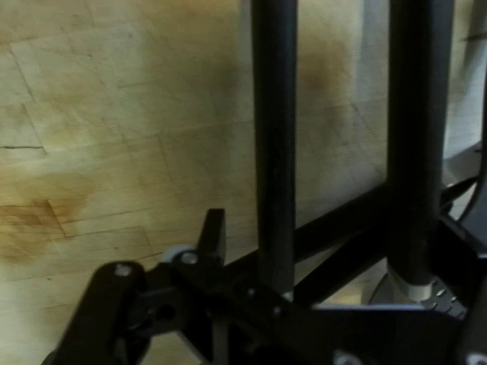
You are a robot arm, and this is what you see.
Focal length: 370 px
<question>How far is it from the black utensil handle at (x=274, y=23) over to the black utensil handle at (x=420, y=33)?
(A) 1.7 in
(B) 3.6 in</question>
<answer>(A)</answer>
